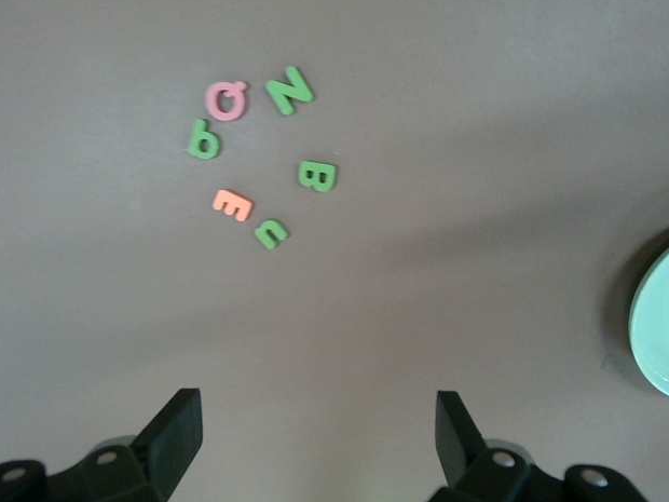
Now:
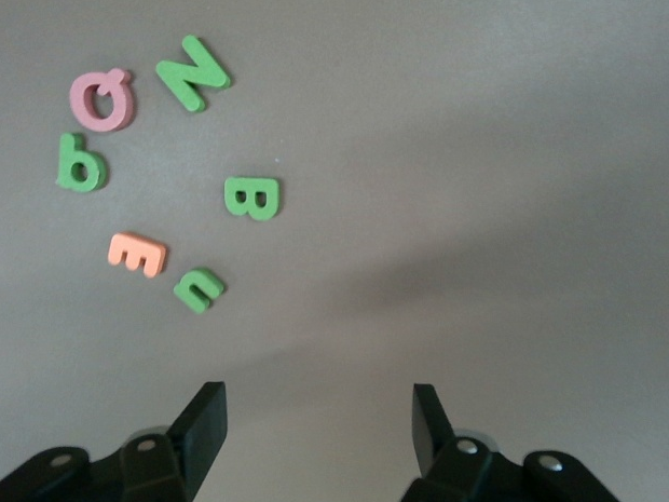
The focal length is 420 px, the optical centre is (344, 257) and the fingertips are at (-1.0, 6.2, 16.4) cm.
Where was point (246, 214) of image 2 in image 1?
[311, 186]
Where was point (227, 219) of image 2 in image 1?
[297, 188]
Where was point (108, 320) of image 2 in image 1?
[205, 247]
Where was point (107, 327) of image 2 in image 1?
[203, 252]
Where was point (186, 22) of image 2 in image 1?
[289, 57]
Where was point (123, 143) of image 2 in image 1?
[235, 129]
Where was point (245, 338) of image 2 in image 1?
[298, 271]
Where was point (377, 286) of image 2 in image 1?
[396, 247]
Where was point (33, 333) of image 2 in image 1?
[151, 251]
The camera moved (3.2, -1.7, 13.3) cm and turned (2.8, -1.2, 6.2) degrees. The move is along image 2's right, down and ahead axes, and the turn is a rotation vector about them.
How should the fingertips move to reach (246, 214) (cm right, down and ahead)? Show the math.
In image 1: (311, 186)
Lens distortion: small
Without the rotation = (311, 186) rotated by (-2.8, 1.2, -6.2) degrees = (314, 210)
Disparity in x = 314 - 246 = 68 px
Pixels from centre = 314 - 344 = -30 px
Depth = (focal length * move right - pixels from centre * move ahead) / disparity = (420 * 3.2 - (-30) * 13.3) / 68 = (1344 - (-399)) / 68 = 1743 / 68 = 25.6 cm
Right of the camera = (x - centre x) * depth / focal length = (246 - 344) * 25.6 / 420 = -6.0 cm
Down from the camera = (y - centre y) * depth / focal length = (214 - 257) * 25.6 / 420 = -2.6 cm
Offset = (right, down, depth) - fingertips = (-6.0, -2.6, 25.6) - (-1.0, 6.2, 16.4) = (-5.0, -8.8, 9.2) cm
If I closed now, would that point be between the fingertips? no
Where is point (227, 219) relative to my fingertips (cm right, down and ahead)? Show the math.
In image 1: (297, 188)
Lens distortion: small
Without the rotation = (297, 188) rotated by (-2.8, 1.2, -6.2) degrees = (300, 214)
Disparity in x = 300 - 227 = 73 px
Pixels from centre = 300 - 344 = -44 px
Depth = (focal length * move right - pixels from centre * move ahead) / disparity = (420 * 3.2 - (-44) * 13.3) / 73 = (1344 - (-585.2)) / 73 = 1929.2 / 73 = 26.4 cm
Right of the camera = (x - centre x) * depth / focal length = (227 - 344) * 26.4 / 420 = -7.4 cm
Down from the camera = (y - centre y) * depth / focal length = (219 - 257) * 26.4 / 420 = -2.4 cm
Offset = (right, down, depth) - fingertips = (-7.4, -2.4, 26.4) - (-1.0, 6.2, 16.4) = (-6.4, -8.6, 10.0) cm
If I closed now, would that point be between the fingertips? no
